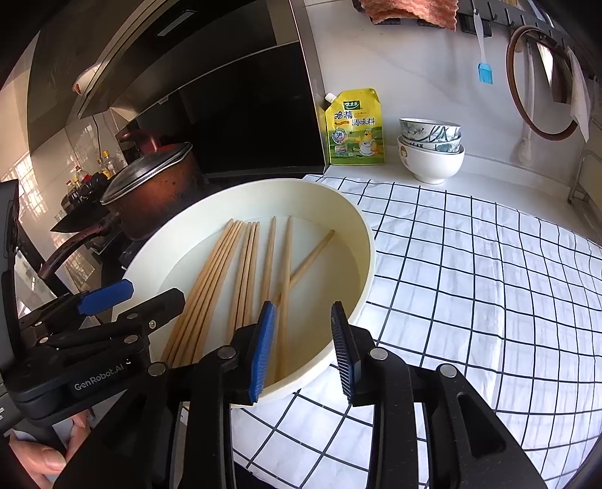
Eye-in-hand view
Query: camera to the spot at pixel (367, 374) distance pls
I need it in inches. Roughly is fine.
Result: About 3 in
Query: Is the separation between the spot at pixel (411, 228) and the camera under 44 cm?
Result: Yes
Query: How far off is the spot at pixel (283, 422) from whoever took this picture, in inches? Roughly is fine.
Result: About 6 in
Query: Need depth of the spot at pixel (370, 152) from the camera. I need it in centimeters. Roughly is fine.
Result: About 45 cm
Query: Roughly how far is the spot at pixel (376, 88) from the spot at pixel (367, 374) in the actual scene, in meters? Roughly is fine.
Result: About 0.51 m
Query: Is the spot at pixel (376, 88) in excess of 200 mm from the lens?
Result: Yes
